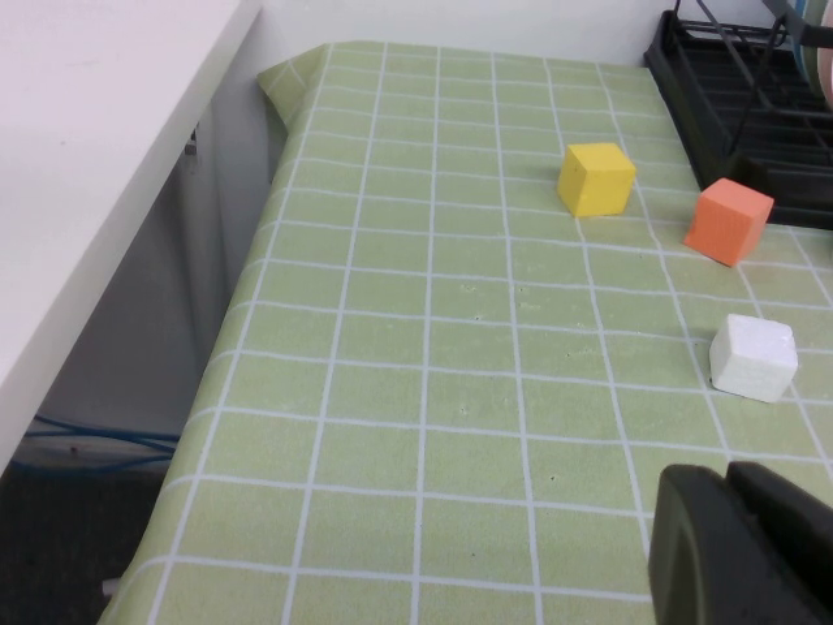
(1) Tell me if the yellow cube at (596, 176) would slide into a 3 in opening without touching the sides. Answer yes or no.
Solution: yes
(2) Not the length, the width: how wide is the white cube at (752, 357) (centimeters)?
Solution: It's about 4.6 cm across.
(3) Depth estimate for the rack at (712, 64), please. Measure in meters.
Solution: Its depth is about 0.730 m.
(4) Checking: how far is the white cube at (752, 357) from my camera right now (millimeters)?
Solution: That's 400 mm.
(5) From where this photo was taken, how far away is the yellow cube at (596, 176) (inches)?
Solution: About 20.7 in from the camera.
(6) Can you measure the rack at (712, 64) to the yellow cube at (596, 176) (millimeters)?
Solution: Just about 292 mm.
